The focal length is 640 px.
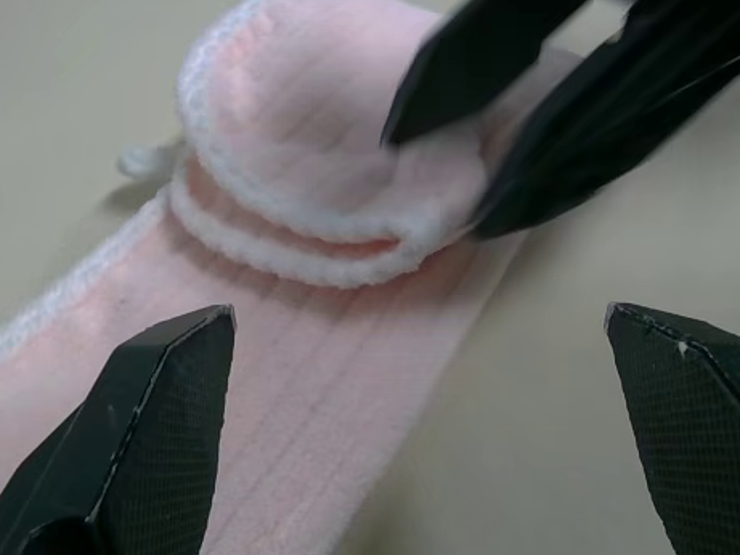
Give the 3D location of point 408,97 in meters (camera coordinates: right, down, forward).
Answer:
(0.011, -0.052, 0.182)

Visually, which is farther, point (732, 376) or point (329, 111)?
point (329, 111)

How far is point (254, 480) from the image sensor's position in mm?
149

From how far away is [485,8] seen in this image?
17.7 centimetres

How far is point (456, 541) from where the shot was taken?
13.7 centimetres

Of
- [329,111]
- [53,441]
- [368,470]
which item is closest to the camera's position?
[53,441]

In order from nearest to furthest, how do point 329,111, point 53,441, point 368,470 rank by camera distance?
point 53,441 < point 368,470 < point 329,111

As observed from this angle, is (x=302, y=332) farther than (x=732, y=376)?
Yes

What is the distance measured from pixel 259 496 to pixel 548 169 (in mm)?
99

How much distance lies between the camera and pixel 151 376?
0.232ft

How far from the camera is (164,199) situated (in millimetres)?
221

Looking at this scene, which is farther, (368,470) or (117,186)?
(117,186)

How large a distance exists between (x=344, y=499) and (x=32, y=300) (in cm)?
12.4

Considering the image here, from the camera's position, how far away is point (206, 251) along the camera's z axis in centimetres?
20.5

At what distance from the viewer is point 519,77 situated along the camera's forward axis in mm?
190

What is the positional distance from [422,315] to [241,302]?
54 mm

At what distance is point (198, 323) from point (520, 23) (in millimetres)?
139

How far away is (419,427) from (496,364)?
27 millimetres

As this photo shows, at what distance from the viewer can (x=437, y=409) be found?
0.522ft

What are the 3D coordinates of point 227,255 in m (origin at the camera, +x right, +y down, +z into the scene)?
(-0.044, -0.007, 0.197)

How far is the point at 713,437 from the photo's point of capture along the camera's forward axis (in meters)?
0.07

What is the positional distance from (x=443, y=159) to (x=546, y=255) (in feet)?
0.14

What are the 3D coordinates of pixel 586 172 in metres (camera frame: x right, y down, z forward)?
(0.049, -0.024, 0.143)
